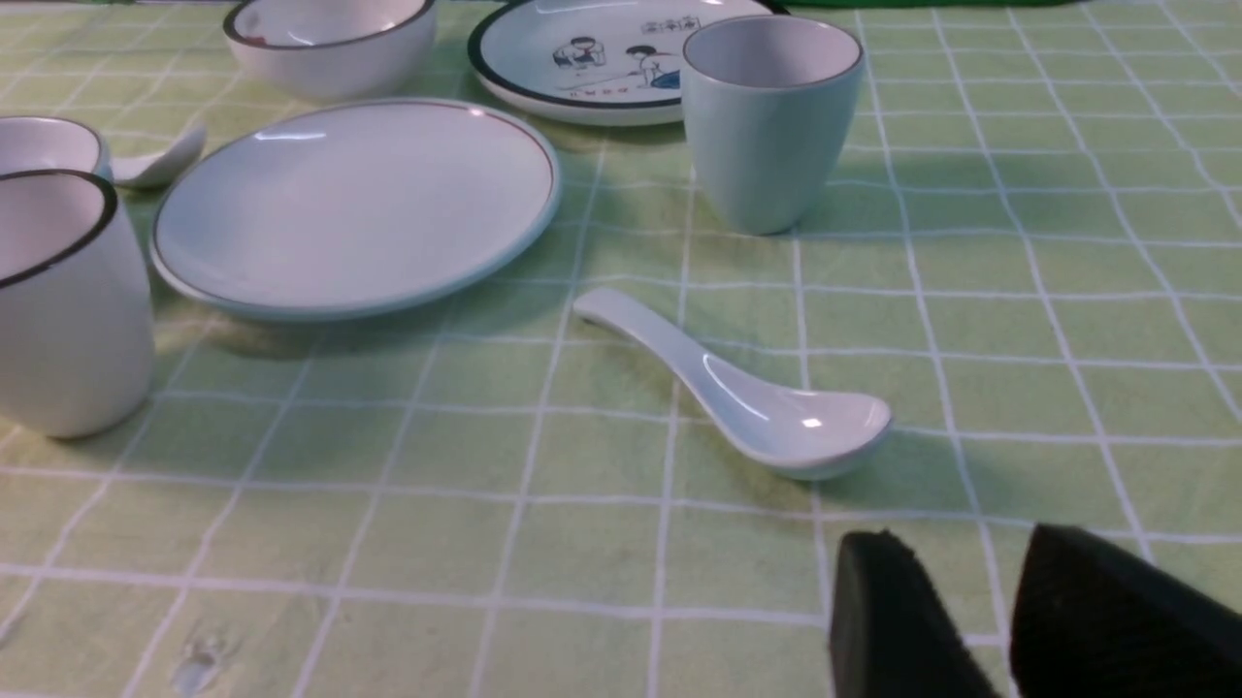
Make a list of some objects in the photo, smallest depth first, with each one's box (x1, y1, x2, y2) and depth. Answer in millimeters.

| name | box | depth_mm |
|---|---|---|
| white cup | [0, 169, 154, 438] | 286 |
| white spoon | [573, 288, 892, 481] | 286 |
| white cup | [681, 16, 865, 235] | 340 |
| white plate | [151, 99, 562, 322] | 411 |
| white spoon | [111, 122, 207, 189] | 429 |
| white cup | [0, 116, 112, 180] | 439 |
| white bowl | [223, 0, 437, 103] | 439 |
| white plate | [468, 0, 787, 126] | 525 |

